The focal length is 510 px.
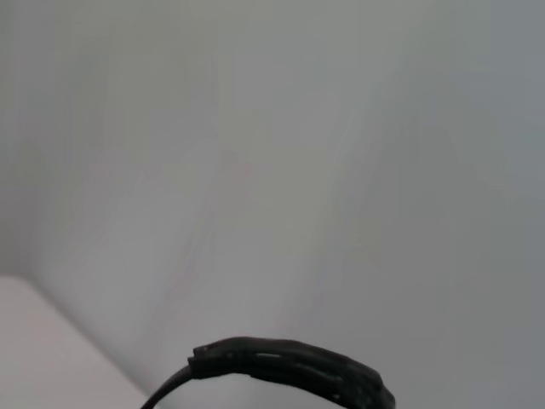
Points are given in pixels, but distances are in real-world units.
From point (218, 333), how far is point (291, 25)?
0.31 metres

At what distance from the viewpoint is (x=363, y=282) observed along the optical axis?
42.2cm

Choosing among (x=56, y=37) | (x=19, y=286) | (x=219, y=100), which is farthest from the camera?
(x=56, y=37)

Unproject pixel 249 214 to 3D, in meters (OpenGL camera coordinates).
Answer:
(-0.028, -0.009, -0.507)

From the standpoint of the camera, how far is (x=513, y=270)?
0.36 metres

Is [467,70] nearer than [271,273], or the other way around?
[467,70]

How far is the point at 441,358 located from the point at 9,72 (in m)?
0.85

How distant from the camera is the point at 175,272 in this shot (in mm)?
559

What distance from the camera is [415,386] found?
0.39m

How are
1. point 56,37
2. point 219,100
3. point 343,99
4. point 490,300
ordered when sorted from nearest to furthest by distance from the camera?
point 490,300 < point 343,99 < point 219,100 < point 56,37

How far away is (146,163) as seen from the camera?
2.037 feet

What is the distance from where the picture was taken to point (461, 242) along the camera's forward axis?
37.9 centimetres

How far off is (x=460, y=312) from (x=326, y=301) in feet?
0.37

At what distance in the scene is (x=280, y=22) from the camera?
0.52 m

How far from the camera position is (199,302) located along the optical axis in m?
0.53

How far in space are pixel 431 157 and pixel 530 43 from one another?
10.3 cm

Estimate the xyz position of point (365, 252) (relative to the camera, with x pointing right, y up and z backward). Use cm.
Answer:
(7.2, -3.9, -42.4)

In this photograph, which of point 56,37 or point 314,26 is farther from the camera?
point 56,37

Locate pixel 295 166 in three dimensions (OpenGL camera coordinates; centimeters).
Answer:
(1.7, 3.6, -48.1)

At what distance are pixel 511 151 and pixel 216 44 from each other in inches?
13.58

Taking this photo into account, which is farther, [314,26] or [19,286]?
[19,286]

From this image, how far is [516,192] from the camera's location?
36.1cm

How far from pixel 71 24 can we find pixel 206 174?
418 millimetres
